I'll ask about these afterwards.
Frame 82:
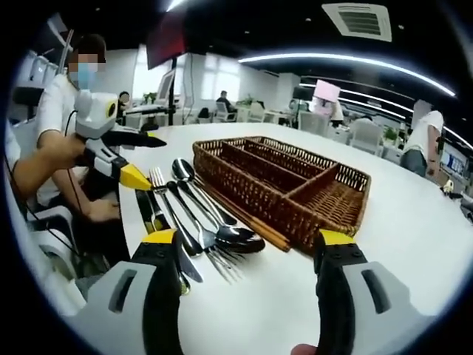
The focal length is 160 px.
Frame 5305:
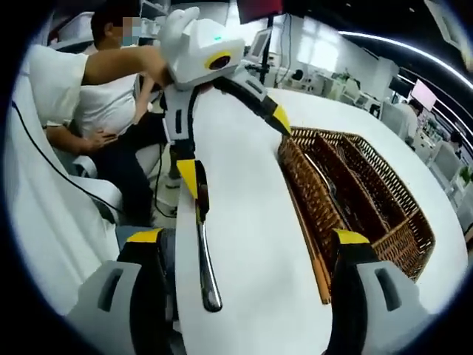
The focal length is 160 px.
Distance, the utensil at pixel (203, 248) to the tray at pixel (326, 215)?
It comes to 0.16 m.
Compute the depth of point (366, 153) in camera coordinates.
0.31 m, roughly.
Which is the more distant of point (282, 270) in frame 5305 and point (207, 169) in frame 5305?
Probably point (207, 169) in frame 5305.
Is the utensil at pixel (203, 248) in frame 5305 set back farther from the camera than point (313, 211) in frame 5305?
no
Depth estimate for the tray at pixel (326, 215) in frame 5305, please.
That's 0.17 m.
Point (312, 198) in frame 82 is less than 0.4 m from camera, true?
yes
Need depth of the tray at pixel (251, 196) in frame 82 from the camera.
0.22 m.
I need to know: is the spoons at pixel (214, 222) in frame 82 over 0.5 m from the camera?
no
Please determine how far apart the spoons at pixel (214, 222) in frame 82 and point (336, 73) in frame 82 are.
About 4.74 m apart.
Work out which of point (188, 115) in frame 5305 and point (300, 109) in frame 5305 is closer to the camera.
Point (188, 115) in frame 5305 is nearer the lens.
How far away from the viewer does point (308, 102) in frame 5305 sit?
It's roughly 0.65 m from the lens.
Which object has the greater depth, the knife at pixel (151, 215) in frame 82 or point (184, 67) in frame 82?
point (184, 67) in frame 82
